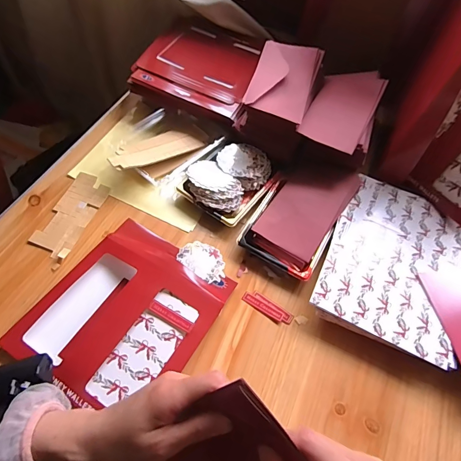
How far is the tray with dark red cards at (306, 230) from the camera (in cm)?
54.8
